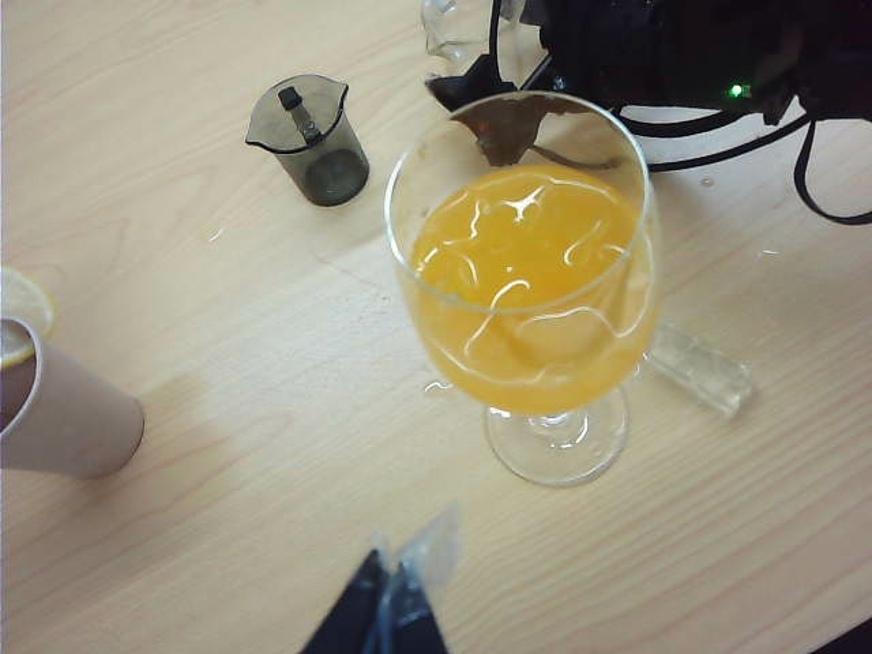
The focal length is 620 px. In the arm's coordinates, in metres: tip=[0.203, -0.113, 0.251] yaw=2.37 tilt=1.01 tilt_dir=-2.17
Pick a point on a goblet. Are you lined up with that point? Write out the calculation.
Goblet: pixel (532, 273)
Spot straight below the gripper: (550, 632)
Gap right in the image ≈ 0.018 m (as if seen from straight overhead; perspective puts the point's pixel left of the landing spot)
Gap up in the image ≈ 0.090 m
Image right, in the arm's axes = (cos(yaw), sin(yaw)) = (cos(2.37), sin(2.37)) = (-0.717, 0.697)
Image up, in the arm's axes = (-sin(yaw), cos(yaw)) = (-0.697, -0.717)
Move = gap right · image right + gap up · image up = 0.018 · (-0.717, 0.697) + 0.090 · (-0.697, -0.717) = (-0.076, -0.052) m
Goal = tip + move = (0.203, -0.113) + (-0.076, -0.052) = (0.127, -0.165) m
Length of the move = √((-0.076)² + (-0.052)²) = 0.092 m
Lined up (within 0.02 m)? 0.092 ≥ 0.02, so no
